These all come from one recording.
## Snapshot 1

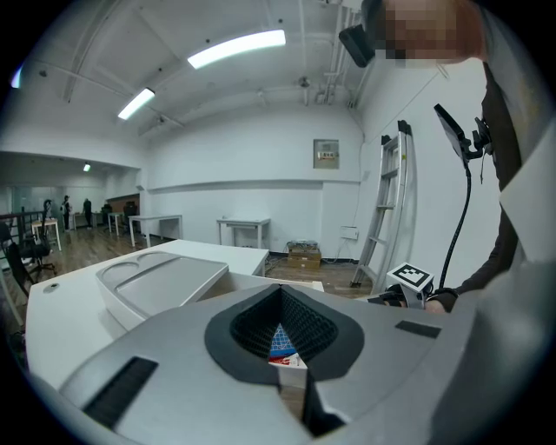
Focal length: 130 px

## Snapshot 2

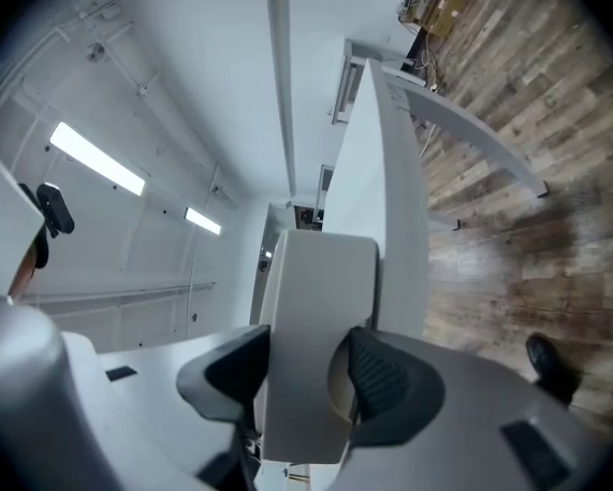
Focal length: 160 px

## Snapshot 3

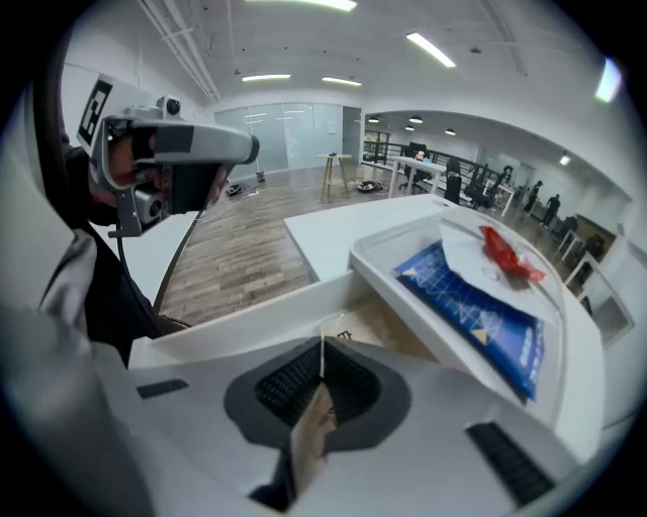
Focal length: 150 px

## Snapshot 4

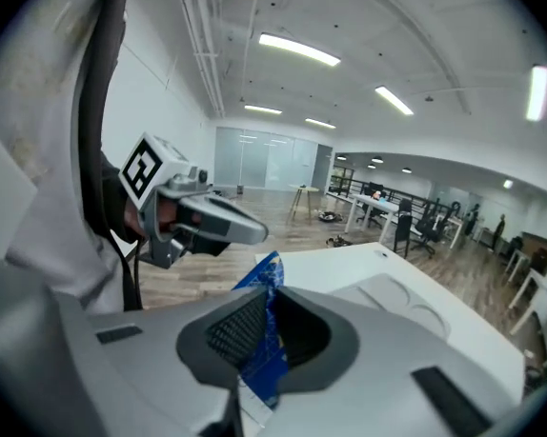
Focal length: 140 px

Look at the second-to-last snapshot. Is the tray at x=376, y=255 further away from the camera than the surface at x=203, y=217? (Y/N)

N

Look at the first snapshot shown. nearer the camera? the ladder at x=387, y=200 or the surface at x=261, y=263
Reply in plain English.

The closer one is the surface at x=261, y=263.

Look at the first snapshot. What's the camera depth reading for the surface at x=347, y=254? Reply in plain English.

2.2 m from the camera.

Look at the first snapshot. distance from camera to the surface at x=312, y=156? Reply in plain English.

Roughly 2.1 m.

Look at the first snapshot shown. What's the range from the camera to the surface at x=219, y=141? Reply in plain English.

Close to 2.4 m.

